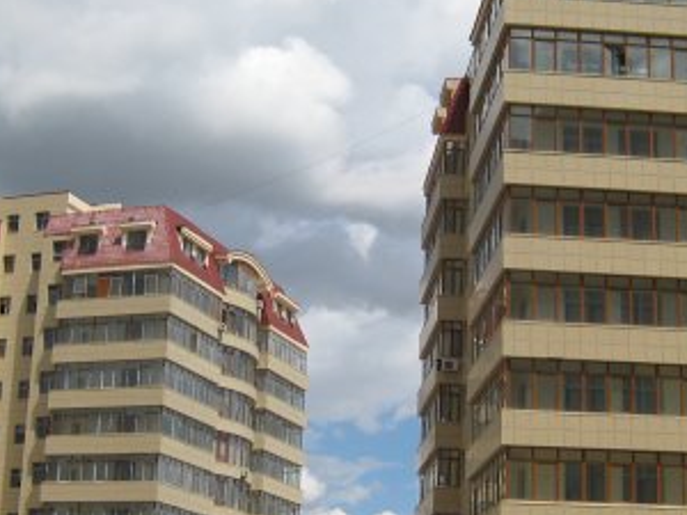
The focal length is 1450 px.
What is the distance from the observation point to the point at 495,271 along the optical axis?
155ft

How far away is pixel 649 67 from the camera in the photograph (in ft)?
156

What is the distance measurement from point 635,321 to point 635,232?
295cm

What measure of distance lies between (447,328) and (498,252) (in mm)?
12497

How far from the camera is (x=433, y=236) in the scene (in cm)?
6236

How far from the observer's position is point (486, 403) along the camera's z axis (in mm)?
48928

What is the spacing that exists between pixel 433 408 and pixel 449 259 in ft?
20.2

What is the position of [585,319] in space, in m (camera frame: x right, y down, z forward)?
(7.61, 1.95, 45.47)

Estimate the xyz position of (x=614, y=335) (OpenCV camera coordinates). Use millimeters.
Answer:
(8481, 2436, 45106)

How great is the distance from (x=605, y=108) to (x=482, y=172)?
6871 mm

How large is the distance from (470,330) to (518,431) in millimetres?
9819

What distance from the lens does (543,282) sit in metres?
45.7

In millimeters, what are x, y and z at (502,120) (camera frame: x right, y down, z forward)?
(5240, -4513, 47818)

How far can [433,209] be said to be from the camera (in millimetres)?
62033

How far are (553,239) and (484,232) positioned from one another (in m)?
5.59

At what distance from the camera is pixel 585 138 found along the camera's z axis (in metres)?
47.0

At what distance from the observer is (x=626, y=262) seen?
150 ft

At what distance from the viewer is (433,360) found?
196ft
